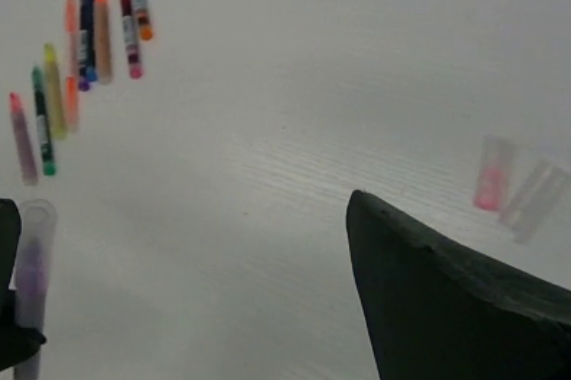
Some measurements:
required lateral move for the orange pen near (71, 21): Left.
